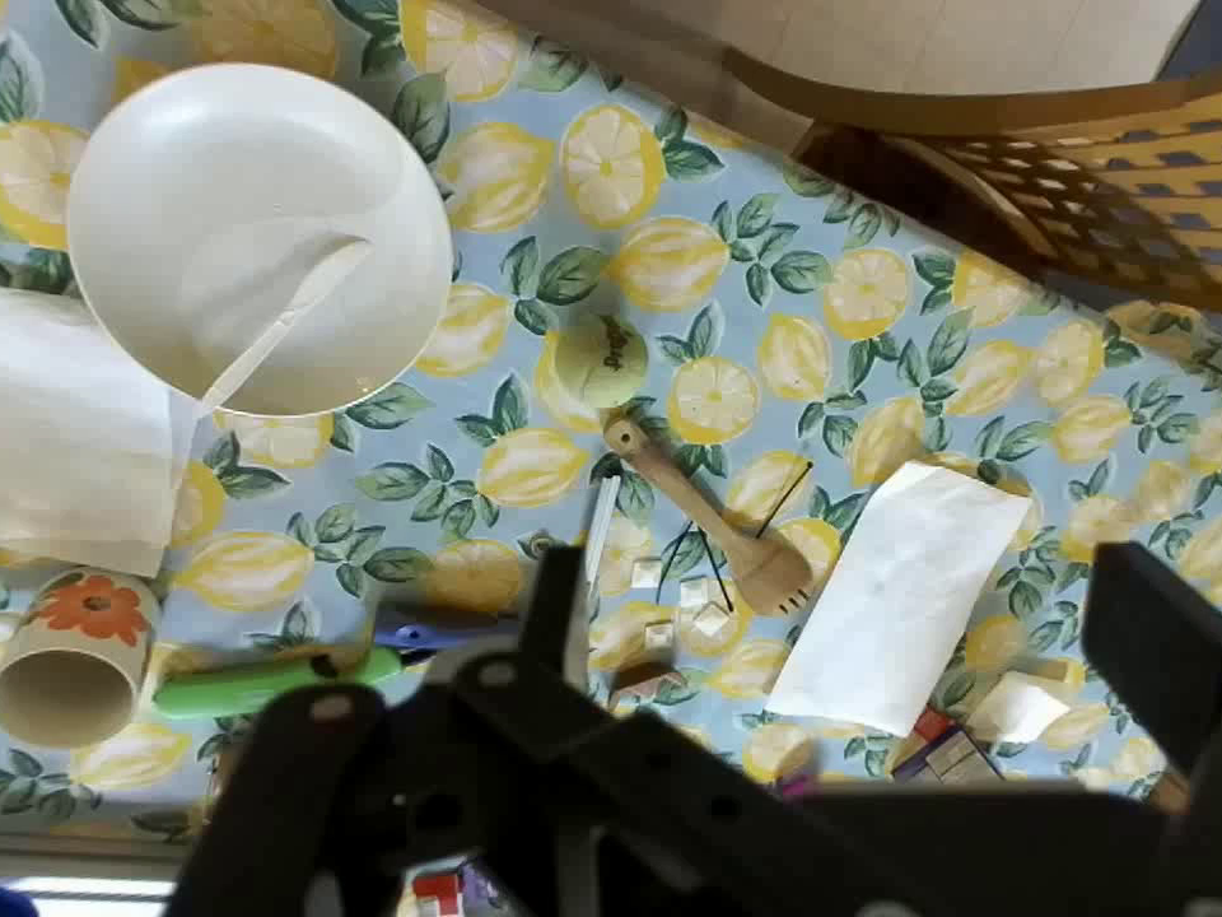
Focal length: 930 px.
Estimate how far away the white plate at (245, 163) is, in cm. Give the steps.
Physical size: about 20.3 cm
Edges: (213, 378), (313, 77)
Size in the image = sqrt((313 - 213)^2 + (378 - 77)^2) = 317 px
Distance from the camera = focal length * physical size / size in the image = 930 * 20.3 / 317 = 59.6 cm
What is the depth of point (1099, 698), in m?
1.068
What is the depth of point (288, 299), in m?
0.613
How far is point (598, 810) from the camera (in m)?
0.089
